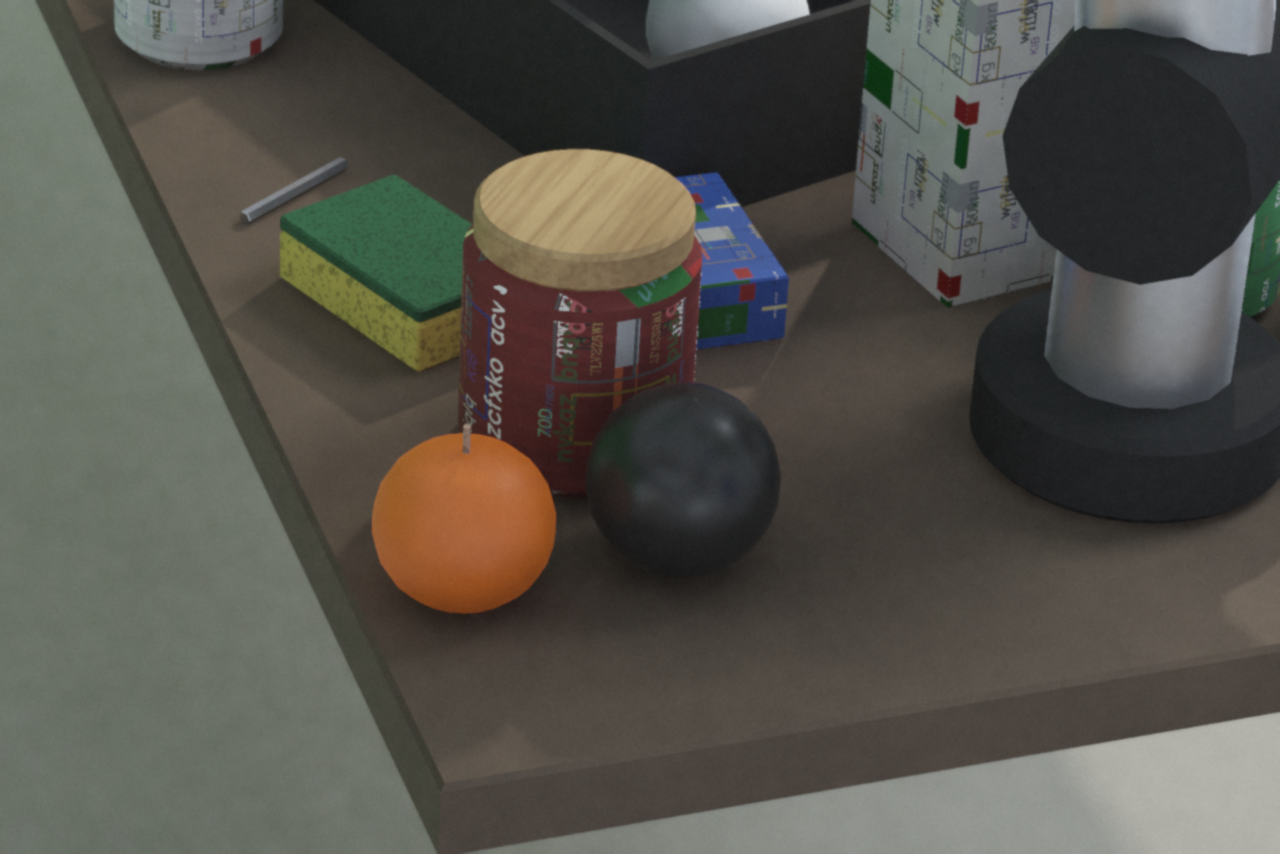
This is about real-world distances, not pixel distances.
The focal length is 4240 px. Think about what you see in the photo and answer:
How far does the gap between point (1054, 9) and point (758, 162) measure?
15.6 centimetres

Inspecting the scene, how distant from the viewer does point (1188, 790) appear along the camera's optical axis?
8.187ft

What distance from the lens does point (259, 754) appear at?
8.140ft

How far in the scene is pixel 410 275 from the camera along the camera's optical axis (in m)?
1.56

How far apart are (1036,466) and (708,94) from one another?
226 mm

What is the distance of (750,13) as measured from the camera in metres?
1.69

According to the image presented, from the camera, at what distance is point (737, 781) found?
1.39 m

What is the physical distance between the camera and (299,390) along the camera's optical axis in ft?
5.06

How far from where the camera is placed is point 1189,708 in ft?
4.71

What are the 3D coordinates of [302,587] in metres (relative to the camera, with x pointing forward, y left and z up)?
(2.626, 0.209, -0.100)

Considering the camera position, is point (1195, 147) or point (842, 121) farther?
point (842, 121)

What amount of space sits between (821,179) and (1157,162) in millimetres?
286

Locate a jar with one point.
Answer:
(574, 301)

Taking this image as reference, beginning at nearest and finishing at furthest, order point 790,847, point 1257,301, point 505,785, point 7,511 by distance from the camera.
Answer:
point 505,785 → point 1257,301 → point 790,847 → point 7,511

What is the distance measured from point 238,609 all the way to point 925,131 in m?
1.09

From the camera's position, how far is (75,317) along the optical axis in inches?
113.46

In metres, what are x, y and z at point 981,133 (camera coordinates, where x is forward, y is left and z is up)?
(1.575, -0.127, 0.109)

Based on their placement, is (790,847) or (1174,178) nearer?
(1174,178)
